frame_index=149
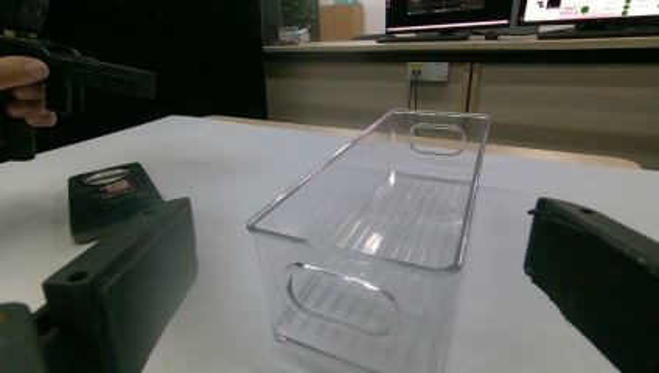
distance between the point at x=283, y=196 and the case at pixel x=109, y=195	25.4 cm
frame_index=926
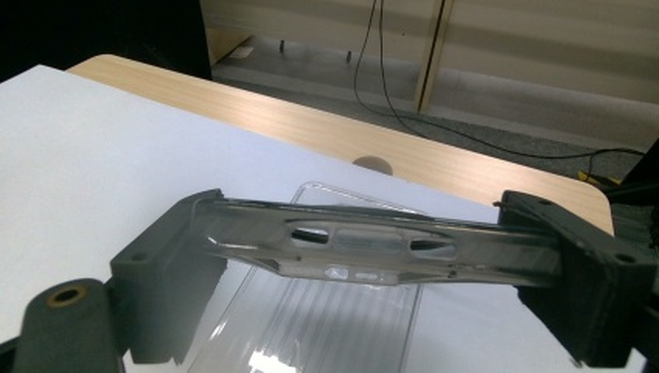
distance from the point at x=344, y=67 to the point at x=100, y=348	194.1 cm
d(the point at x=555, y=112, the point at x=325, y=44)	111.1 cm
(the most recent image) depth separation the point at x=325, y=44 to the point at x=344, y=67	38.9 cm
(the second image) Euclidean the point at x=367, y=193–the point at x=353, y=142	10.6 cm
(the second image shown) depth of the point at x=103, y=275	27.9 cm
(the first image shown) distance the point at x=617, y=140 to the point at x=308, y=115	132.6 cm
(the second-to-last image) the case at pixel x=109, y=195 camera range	34.5 cm
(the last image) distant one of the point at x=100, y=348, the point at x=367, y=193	the point at x=367, y=193
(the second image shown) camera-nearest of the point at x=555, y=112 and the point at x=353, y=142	the point at x=353, y=142
